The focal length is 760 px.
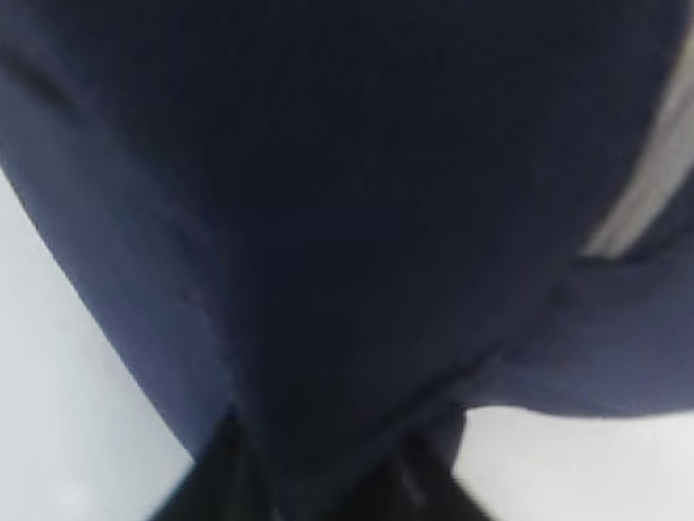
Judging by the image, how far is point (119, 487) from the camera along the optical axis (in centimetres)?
26.5

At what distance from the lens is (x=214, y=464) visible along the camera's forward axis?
0.312 feet

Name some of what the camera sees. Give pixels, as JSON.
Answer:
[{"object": "bag", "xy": [350, 142]}]

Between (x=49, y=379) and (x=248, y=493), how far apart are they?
21.6cm

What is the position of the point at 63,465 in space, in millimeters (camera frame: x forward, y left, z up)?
(268, 100, -73)

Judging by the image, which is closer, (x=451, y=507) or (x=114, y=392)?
(x=451, y=507)

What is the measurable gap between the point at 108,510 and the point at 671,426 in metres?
0.195

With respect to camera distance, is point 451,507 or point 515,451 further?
point 515,451

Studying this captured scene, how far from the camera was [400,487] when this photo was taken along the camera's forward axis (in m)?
0.091

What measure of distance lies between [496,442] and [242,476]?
0.627 feet

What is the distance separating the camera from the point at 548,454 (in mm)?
267

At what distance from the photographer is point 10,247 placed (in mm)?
304

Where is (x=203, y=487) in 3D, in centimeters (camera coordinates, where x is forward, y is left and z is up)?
(9.0, 1.7, -2.7)

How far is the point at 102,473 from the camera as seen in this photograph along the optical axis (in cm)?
26.7

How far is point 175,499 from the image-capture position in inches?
3.40

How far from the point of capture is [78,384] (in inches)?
11.03

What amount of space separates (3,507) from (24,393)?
40mm
